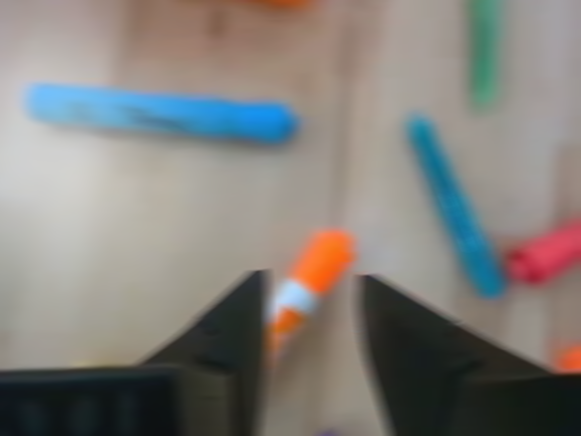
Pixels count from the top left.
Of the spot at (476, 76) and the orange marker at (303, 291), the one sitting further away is the spot at (476, 76).
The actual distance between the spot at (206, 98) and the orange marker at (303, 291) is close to 9 cm.
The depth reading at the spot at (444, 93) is 18 cm.
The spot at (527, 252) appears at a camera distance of 16 cm.
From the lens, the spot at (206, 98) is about 17 cm away.
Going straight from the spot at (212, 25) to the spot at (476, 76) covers 13 cm.
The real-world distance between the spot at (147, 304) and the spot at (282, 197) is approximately 7 cm.
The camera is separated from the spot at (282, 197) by 17 cm.
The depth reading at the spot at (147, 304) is 17 cm.
